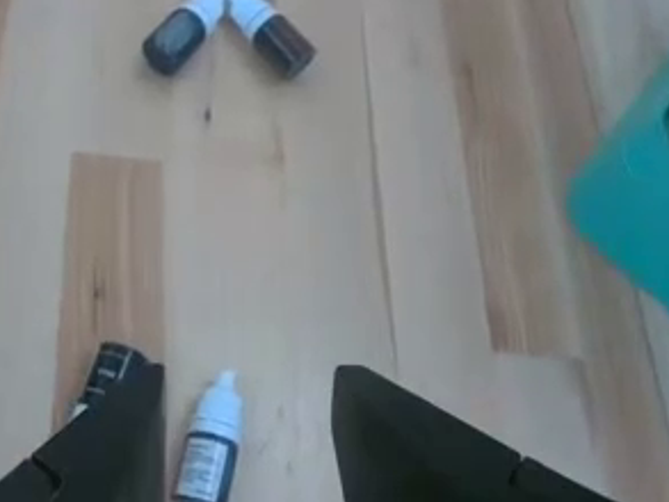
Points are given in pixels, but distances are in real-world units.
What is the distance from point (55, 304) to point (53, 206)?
0.132ft

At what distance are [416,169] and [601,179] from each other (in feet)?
0.248

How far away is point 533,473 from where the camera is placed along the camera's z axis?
0.247 ft

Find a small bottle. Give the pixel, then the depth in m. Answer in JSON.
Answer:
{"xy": [208, 452], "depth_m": 0.244}

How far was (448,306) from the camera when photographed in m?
0.326

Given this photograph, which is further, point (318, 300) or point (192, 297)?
point (318, 300)

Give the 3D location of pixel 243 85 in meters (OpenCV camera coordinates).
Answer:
(-0.041, -0.073, 0.329)

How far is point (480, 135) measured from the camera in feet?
1.211

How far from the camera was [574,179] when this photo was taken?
0.380 meters

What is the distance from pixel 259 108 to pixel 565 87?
0.165m

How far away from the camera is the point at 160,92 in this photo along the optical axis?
0.311m

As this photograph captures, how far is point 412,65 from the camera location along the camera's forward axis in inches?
14.59

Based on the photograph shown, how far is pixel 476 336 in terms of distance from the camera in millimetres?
325

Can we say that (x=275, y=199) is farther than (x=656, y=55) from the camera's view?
No

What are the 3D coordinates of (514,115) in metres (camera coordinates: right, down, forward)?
(0.084, -0.065, 0.383)

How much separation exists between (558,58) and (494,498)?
1.224 ft

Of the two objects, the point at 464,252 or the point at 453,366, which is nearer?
the point at 453,366

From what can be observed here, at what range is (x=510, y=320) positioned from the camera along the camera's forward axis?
335 mm
